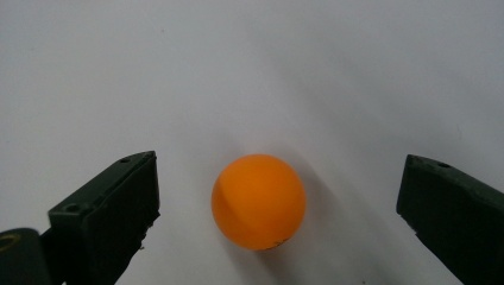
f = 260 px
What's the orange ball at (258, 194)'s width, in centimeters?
~3.9 cm
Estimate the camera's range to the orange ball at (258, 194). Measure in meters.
~0.102 m
